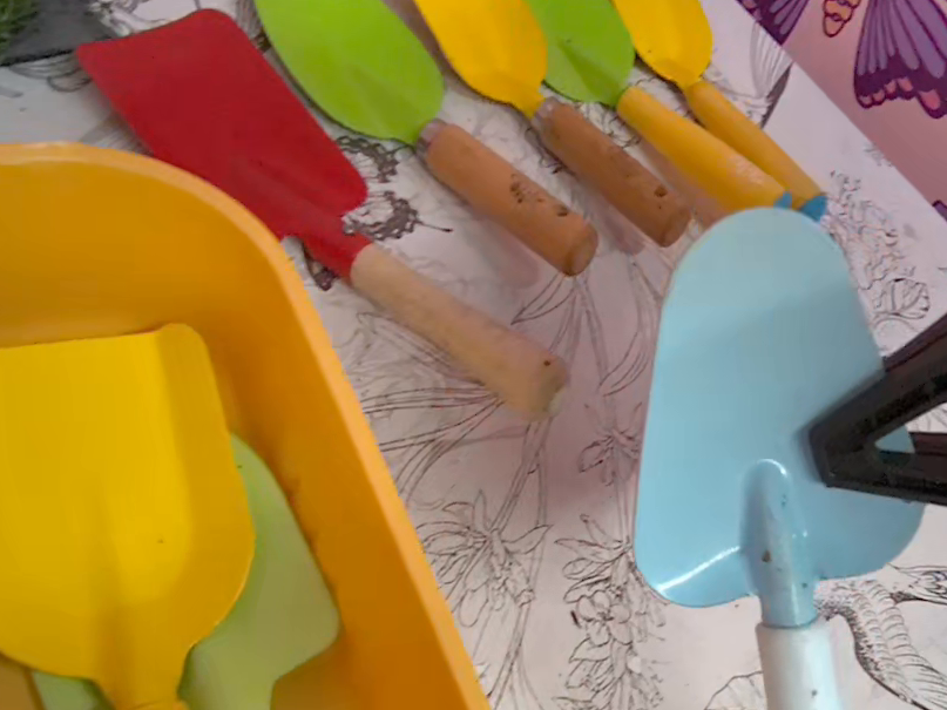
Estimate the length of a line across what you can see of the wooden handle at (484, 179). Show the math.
Physical size ≈ 8.5 cm
Edges: (422, 134), (591, 258)
Apparent size = √((591 - 422)² + (258 - 134)²) = 210 px
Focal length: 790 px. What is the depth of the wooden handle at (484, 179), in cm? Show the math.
Distance = focal length · physical size / apparent size = 790 · 8.5 / 210 = 32.0 cm
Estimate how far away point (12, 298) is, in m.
0.21
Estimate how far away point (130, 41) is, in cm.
28.0
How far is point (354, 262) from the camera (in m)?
0.28
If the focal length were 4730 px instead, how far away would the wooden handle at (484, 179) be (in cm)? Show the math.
Distance = focal length · physical size / apparent size = 4730 · 8.5 / 210 = 191.5 cm
